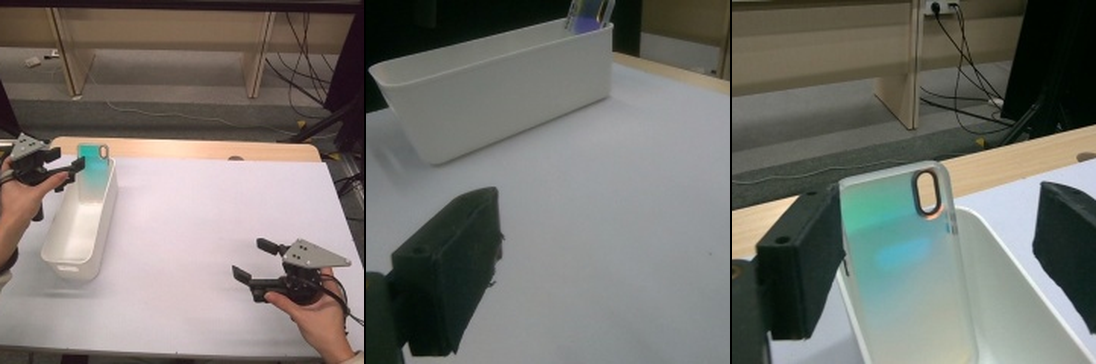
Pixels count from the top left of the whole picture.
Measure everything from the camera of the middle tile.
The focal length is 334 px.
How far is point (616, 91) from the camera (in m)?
0.49
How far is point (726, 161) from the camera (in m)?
0.33
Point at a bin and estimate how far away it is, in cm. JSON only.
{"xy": [501, 92], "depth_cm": 35.3}
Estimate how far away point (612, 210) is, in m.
0.28
